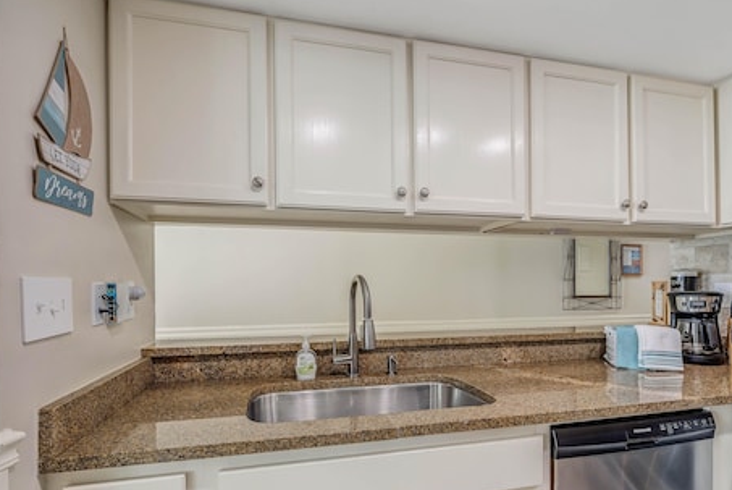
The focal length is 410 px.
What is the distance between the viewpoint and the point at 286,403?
1.47 m

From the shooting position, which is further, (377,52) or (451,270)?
(451,270)

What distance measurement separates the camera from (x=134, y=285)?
1395 millimetres

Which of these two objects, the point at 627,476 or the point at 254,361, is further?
the point at 254,361

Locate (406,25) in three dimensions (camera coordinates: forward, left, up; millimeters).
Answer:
(1478, -138, 737)

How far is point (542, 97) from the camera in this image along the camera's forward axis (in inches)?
64.7

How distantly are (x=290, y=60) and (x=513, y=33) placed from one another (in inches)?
31.1

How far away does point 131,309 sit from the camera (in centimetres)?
137

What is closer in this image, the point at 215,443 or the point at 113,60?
the point at 215,443

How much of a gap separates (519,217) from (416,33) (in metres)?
0.76

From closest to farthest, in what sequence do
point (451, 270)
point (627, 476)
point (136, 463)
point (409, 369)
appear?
point (136, 463) < point (627, 476) < point (409, 369) < point (451, 270)

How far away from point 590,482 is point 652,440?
23 centimetres

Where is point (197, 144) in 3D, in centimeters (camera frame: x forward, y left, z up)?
(131, 52, 30)

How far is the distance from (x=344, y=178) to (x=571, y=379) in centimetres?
112

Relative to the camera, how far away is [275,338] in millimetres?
2012

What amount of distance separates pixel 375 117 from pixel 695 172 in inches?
55.9

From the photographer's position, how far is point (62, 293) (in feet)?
3.01

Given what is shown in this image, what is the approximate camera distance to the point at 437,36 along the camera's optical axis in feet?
5.05

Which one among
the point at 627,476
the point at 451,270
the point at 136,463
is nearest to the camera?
the point at 136,463

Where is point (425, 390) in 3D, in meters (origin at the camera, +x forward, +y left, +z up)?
(1.61, -0.24, -0.59)

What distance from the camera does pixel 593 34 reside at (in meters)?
1.54

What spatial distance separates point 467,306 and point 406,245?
0.49 m

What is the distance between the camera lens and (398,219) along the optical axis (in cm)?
164
